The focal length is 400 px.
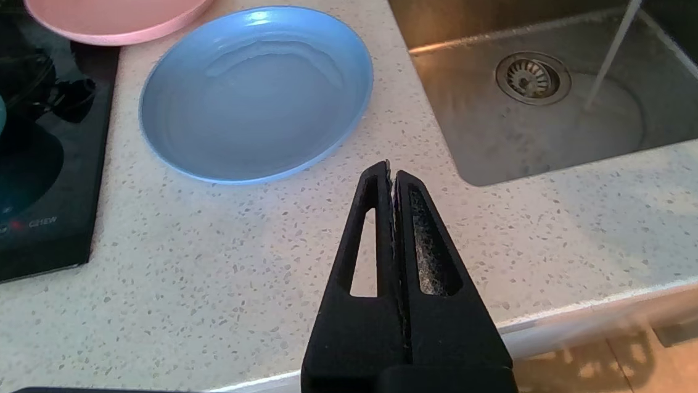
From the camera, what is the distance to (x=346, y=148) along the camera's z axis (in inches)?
13.24

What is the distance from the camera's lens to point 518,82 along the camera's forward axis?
669 mm

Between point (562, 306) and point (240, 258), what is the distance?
8.79 inches

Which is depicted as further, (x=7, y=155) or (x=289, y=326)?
(x=7, y=155)

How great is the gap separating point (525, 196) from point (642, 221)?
82mm

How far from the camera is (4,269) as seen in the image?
0.968 ft

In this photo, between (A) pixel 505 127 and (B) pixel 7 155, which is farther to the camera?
(A) pixel 505 127

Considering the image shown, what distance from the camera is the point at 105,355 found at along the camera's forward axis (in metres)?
0.266

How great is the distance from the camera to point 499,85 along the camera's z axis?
0.670 metres

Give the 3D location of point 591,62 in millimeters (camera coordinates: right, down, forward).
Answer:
(411, -227, 674)

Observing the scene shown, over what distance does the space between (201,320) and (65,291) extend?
0.357 feet

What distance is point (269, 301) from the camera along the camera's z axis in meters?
0.277

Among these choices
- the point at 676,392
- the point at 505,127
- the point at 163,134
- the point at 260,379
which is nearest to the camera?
the point at 260,379

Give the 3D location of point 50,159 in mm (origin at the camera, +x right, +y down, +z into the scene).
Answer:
(-259, -32, 345)

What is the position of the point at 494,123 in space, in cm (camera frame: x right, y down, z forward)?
(23.0, -11.5, 63.2)

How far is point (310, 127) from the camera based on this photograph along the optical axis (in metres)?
0.348

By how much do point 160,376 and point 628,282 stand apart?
0.313 m

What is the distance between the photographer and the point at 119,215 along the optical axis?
0.320 meters

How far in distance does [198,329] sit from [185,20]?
0.314 metres

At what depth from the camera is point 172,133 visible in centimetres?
34.1

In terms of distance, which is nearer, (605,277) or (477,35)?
(605,277)

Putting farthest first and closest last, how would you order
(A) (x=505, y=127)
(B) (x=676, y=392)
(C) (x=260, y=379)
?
(B) (x=676, y=392), (A) (x=505, y=127), (C) (x=260, y=379)

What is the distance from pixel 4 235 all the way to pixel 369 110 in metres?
0.310
